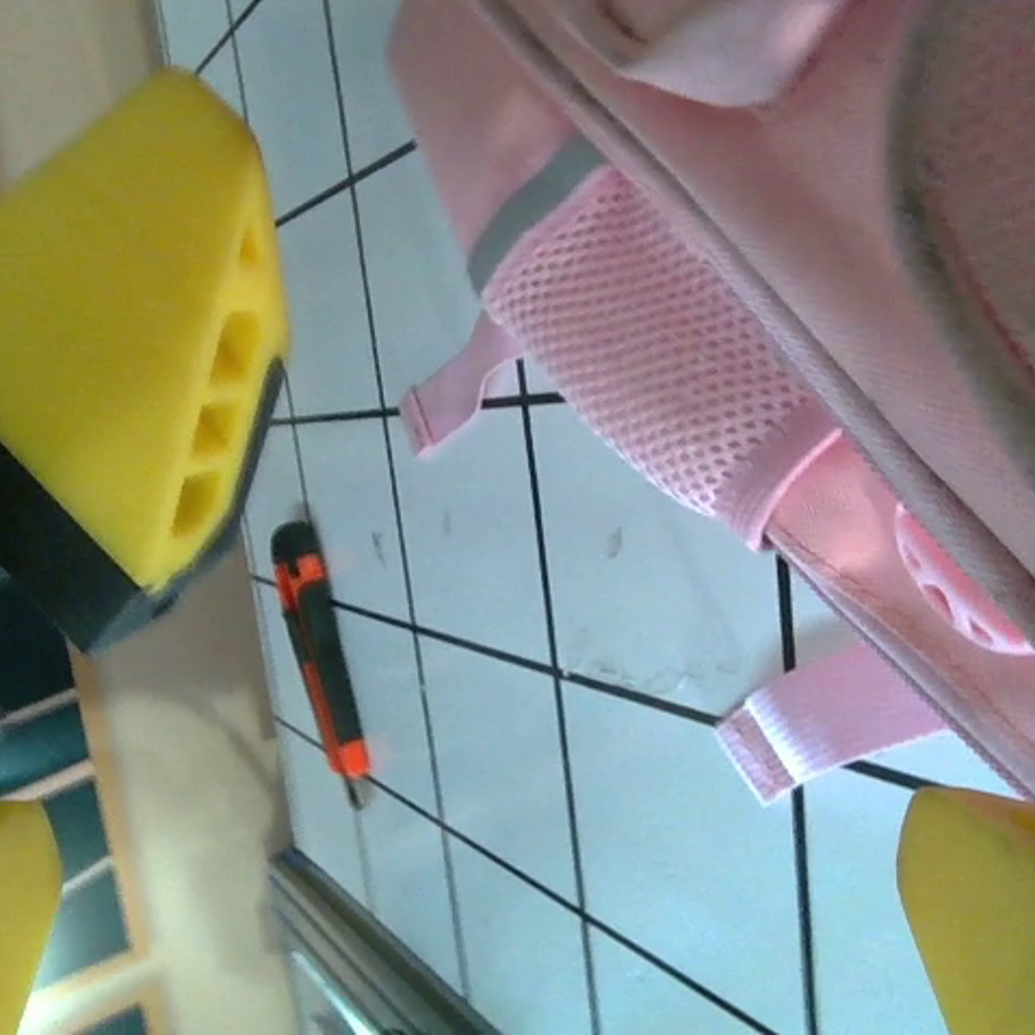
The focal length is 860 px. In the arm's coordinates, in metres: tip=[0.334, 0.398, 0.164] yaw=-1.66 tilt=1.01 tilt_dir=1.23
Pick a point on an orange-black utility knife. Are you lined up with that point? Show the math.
Orange-black utility knife: pixel (319, 646)
Spot straight below the gripper: (926, 652)
Offset right in the picture ≈ -0.340 m
Offset up in the picture ≈ -0.120 m
Picture right, in the arm's axes = (cos(yaw), sin(yaw)) = (cos(-1.66), sin(-1.66)) = (-0.089, -0.996)
Picture up, in the arm's axes = (-sin(yaw), cos(yaw)) = (0.996, -0.089)
Move = offset right · picture right + offset up · picture up = -0.340 · (-0.089, -0.996) + (-0.120) · (0.996, -0.089) = (-0.089, 0.349) m
New position = tip + move = (0.334, 0.398) + (-0.089, 0.349) = (0.245, 0.747) m
Length of the move = √((-0.089)² + 0.349²) = 0.360 m
Lined up (within 0.02 m)? 0.360 ≥ 0.02, so no
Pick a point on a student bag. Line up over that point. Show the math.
Student bag: pixel (800, 256)
Spot straight below the gripper: (926, 652)
Offset right in the picture ≈ -0.017 m
Offset up in the picture ≈ 0.063 m
Picture right, in the arm's axes = (cos(yaw), sin(yaw)) = (cos(-1.66), sin(-1.66)) = (-0.089, -0.996)
Picture up, in the arm's axes = (-sin(yaw), cos(yaw)) = (0.996, -0.089)
Move = offset right · picture right + offset up · picture up = -0.017 · (-0.089, -0.996) + 0.063 · (0.996, -0.089) = (0.064, 0.011) m
New position = tip + move = (0.334, 0.398) + (0.064, 0.011) = (0.398, 0.409) m
Length of the move = √(0.064² + 0.011²) = 0.065 m
Lined up already (within 0.02 m)? 0.065 ≥ 0.02, so no
